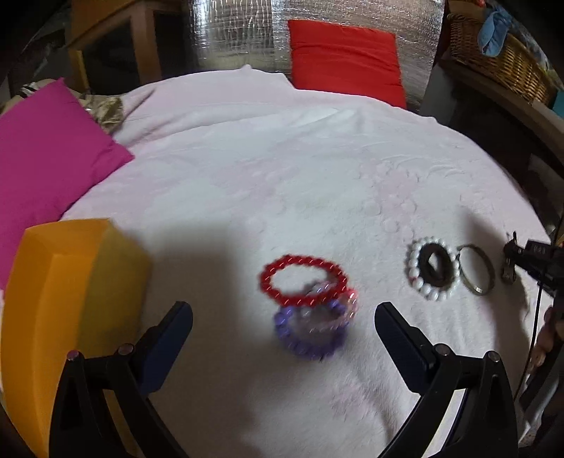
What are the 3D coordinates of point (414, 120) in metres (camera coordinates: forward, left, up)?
(0.409, -0.338, 0.309)

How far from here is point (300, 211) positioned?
20.6cm

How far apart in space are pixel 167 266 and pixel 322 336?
138mm

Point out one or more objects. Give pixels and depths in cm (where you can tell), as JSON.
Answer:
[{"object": "white bead bracelet", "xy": [432, 270]}, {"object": "white towel", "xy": [282, 176], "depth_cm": 23.7}, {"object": "red bracelet", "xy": [303, 280]}, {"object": "orange box", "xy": [71, 282]}, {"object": "purple bracelet", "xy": [310, 331]}, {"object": "metal bangle", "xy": [476, 270]}]

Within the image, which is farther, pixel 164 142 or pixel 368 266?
pixel 164 142

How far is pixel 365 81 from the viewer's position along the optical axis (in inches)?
19.81

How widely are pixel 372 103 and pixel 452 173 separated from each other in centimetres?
28.9

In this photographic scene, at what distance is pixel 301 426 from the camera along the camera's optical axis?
10.2 cm

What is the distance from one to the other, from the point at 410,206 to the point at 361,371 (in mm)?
182

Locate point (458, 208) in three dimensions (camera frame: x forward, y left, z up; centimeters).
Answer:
(21.6, -23.6, 4.5)

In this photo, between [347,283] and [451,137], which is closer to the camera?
[347,283]

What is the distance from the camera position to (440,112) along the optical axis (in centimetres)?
68.5

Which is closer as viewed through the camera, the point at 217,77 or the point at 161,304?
the point at 161,304

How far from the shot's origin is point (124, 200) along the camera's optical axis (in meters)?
0.223

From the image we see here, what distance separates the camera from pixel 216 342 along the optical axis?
13.5cm

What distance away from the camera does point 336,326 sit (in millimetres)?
144

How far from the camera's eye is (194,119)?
353mm

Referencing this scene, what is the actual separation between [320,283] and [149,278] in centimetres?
14.3
